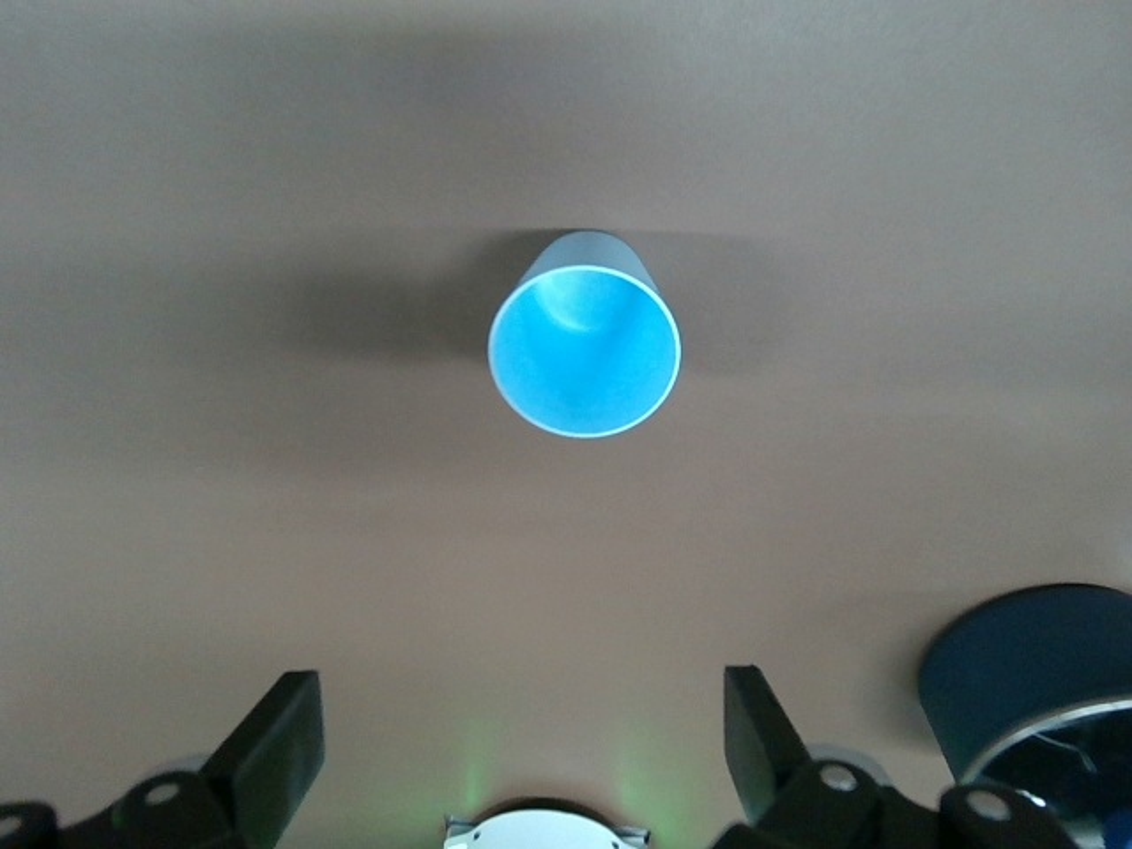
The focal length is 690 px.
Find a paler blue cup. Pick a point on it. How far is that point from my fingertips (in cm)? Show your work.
Where the fingertips would meet: at (525, 676), depth: about 16.4 cm
Paler blue cup: at (584, 344), depth: about 35.8 cm
Ahead = object depth - fingertip depth = 35.8 - 16.4 = 19.4 cm
Right of the fingertips: about 1.8 cm
Down from the fingertips: about -10.3 cm
Distance = sqrt(ahead^2 + right^2 + down^2) = sqrt(19.4^2 + 1.8^2 + (-10.3)^2) = 22.0 cm
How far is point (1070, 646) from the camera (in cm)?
39.7
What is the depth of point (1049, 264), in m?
0.328
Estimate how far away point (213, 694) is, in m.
0.543
